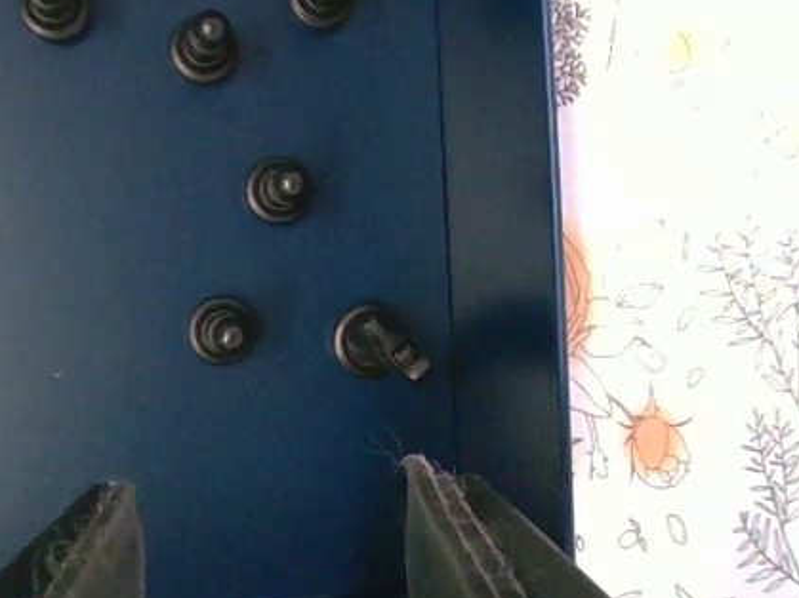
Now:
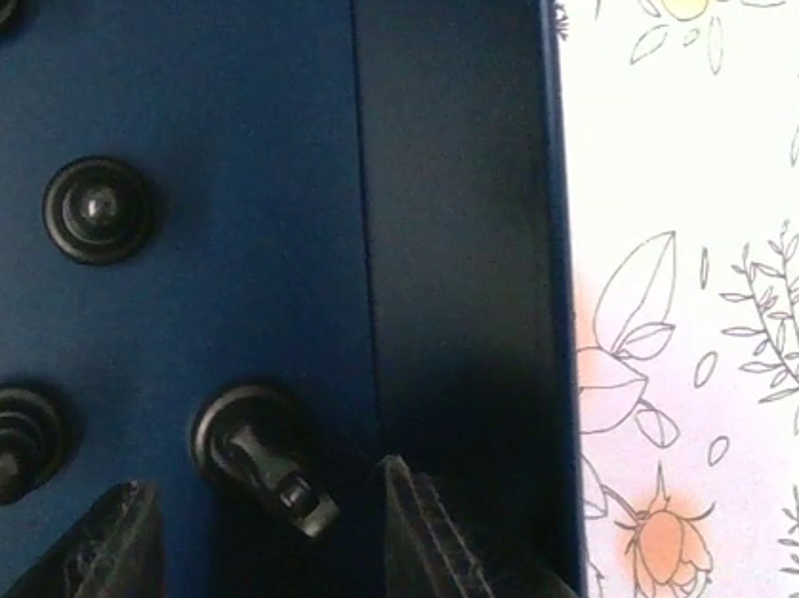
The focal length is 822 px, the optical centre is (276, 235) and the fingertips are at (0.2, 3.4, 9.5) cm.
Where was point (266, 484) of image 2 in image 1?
[385, 350]
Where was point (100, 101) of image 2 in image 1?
[282, 122]
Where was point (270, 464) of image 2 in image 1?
[388, 338]
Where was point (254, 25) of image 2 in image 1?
[379, 76]
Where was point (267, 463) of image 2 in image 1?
[387, 338]
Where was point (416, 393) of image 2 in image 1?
[474, 316]
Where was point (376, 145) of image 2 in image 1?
[456, 153]
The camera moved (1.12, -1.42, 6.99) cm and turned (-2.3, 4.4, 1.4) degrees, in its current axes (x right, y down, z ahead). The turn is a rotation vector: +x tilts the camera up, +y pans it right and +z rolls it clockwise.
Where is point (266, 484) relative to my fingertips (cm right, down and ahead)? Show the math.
Same point in image 1: (385, 350)
Lens distortion: small
Without the rotation = (385, 350) rotated by (2.3, -4.4, -1.4) degrees = (323, 314)
Shift in y = 314 - 484 = -170 px
Pixels from centre = 314 - 235 = 79 px
Depth = (focal length * move down - pixels from centre * move ahead) / shift = (822 * (-1.42) - 79 * 6.99) / (-170) = (-1167.24 - 552.21) / (-170) = -1719.45 / (-170) = 10.1 cm
Right of the camera = (x - centre x) * depth / focal length = (266 - 276) * 10.1 / 822 = -0.1 cm
Down from the camera = (y - centre y) * depth / focal length = (484 - 235) * 10.1 / 822 = 3.1 cm
Offset = (right, down, depth) - fingertips = (-0.1, 3.1, 10.1) - (0.2, 3.4, 9.5) = (-0.3, -0.3, 0.6) cm
If I closed now, would that point be between the fingertips? maybe
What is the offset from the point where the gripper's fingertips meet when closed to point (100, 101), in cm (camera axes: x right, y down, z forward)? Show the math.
Same point in image 1: (282, 122)
Lens distortion: small
Without the rotation = (282, 122) rotated by (2.3, -4.4, -1.4) degrees = (215, 88)
Shift in x = 215 - 100 = 115 px
Pixels from centre = 215 - 276 = -61 px
Depth = (focal length * move right - pixels from centre * move ahead) / shift = (822 * 1.12 - (-61) * 6.99) / 115 = (920.64 - (-426.39)) / 115 = 1347.03 / 115 = 11.7 cm
Right of the camera = (x - centre x) * depth / focal length = (100 - 276) * 11.7 / 822 = -2.5 cm
Down from the camera = (y - centre y) * depth / focal length = (101 - 235) * 11.7 / 822 = -1.9 cm
Offset = (right, down, depth) - fingertips = (-2.5, -1.9, 11.7) - (0.2, 3.4, 9.5) = (-2.7, -5.3, 2.2) cm
If I closed now, would that point be between the fingertips? no
